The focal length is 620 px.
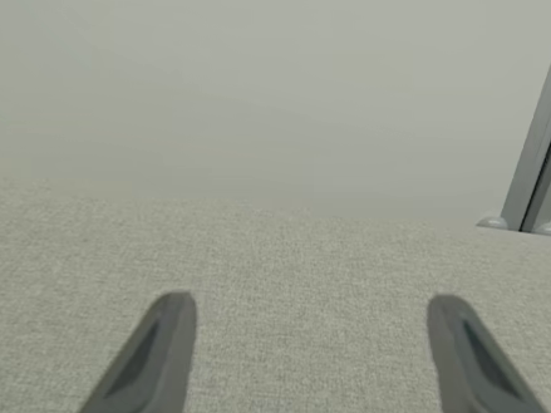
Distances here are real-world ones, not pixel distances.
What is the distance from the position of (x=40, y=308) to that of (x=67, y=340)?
0.031 metres

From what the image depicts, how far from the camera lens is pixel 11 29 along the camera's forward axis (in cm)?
69.2

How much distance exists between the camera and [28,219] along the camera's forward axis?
0.381 meters

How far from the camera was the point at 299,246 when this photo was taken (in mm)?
371

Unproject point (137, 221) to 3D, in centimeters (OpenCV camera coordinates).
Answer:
(-8.4, 0.9, 38.9)

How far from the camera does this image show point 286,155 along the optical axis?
0.719 metres

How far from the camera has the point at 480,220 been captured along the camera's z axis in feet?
2.391

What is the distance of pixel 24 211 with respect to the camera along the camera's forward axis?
0.393m

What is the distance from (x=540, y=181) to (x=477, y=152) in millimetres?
92

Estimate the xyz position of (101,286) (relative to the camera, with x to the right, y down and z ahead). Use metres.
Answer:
(-0.086, 0.040, 0.313)

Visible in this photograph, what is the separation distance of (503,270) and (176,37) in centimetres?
45.0

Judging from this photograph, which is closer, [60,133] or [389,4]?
[389,4]

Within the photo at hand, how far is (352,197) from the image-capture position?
0.727 m

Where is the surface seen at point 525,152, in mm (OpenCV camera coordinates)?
(289, -64, 690)

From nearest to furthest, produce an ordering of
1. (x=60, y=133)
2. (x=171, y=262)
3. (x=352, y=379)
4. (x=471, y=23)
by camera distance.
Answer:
(x=352, y=379)
(x=171, y=262)
(x=471, y=23)
(x=60, y=133)

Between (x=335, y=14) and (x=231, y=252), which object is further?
(x=335, y=14)

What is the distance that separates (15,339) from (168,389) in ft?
0.695

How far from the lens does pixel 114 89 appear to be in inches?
27.87

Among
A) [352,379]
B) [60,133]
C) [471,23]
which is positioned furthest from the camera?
[60,133]

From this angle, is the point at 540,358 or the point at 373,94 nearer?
the point at 540,358

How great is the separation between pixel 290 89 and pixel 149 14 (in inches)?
6.42

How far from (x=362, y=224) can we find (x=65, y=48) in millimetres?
437

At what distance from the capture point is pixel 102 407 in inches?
3.19
